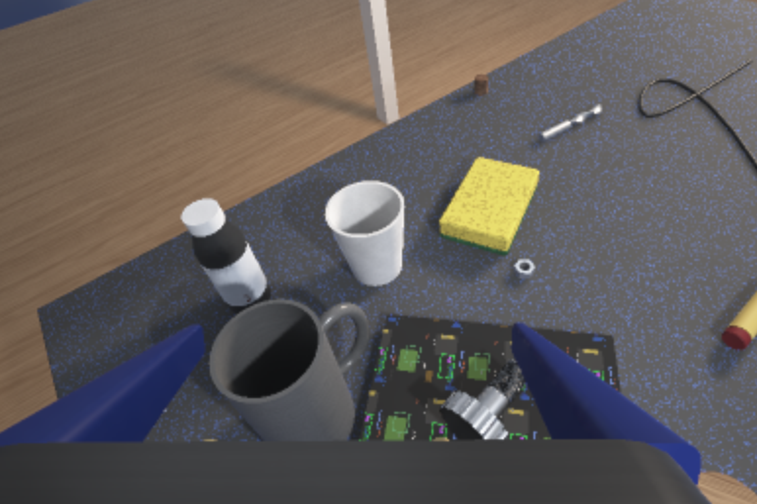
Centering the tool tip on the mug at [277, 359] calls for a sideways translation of 0.078 m left.
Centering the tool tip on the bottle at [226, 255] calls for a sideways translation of 0.127 m left.
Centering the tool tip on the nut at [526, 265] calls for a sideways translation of 0.137 m right.
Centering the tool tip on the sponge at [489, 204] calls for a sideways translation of 0.108 m right.
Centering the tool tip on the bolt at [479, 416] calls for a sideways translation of 0.066 m right.
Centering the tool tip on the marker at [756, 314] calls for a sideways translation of 0.297 m right.
